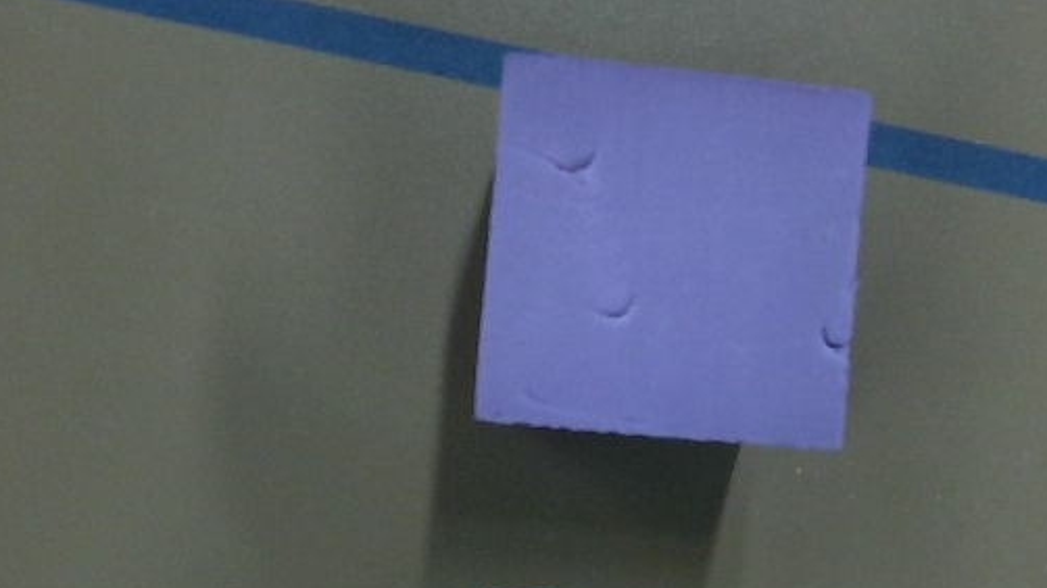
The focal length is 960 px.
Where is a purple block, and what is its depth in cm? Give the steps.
Pixel: (676, 215)
Opposite edges: (491, 236), (857, 268)
Size in pixels = sqrt((857 - 491)^2 + (268 - 236)^2) = 367 px
Physical size ≈ 6.0 cm
Depth = focal length * physical size / size in pixels = 960 * 6.0 / 367 = 15.7 cm
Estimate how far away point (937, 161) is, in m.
0.22
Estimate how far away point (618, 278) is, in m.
0.15
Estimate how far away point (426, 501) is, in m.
0.21
